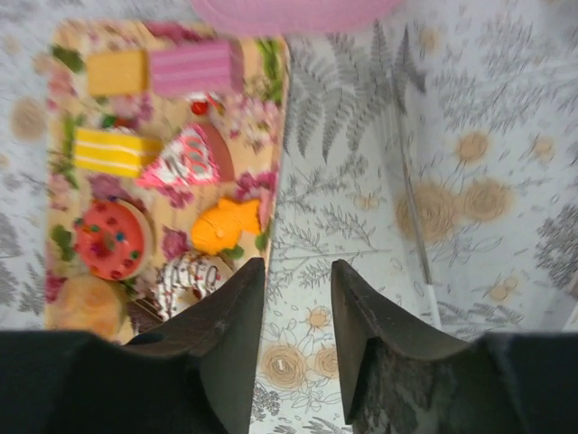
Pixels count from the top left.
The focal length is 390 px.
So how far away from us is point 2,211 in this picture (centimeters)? 39.1 cm
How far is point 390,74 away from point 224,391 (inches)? 10.4 in
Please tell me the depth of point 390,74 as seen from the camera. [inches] 11.0 in
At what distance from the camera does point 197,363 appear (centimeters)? 5.3 cm
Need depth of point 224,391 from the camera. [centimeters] 6.9 cm
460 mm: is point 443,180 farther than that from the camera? No
